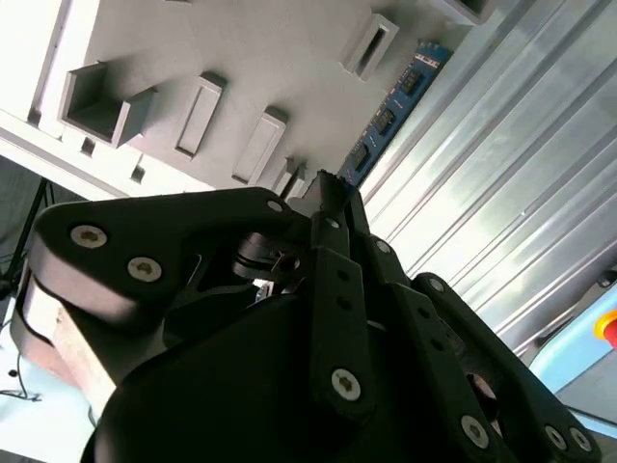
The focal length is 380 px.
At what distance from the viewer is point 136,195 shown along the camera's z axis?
0.307 meters

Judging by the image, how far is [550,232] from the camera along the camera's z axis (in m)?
0.319

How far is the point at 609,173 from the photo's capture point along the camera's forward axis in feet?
0.958

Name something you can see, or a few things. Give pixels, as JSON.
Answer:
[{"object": "ram", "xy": [389, 115]}]

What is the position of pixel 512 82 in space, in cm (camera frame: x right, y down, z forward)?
(14.1, -10.0, 26.0)

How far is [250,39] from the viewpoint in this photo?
24.2 centimetres

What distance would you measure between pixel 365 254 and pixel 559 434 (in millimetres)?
67

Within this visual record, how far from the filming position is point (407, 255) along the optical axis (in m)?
0.331

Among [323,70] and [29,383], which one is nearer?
[323,70]

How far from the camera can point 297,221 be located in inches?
4.83

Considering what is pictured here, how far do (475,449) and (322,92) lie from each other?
0.768 feet

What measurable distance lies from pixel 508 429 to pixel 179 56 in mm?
260

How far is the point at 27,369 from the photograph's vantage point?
1.466 metres

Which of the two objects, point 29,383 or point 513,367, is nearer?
point 513,367

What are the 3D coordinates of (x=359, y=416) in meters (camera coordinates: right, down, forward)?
(0.009, 0.031, 0.063)

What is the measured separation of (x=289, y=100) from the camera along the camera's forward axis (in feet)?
0.855

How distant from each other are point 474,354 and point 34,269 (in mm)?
109

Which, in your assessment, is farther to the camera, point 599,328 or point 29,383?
point 29,383
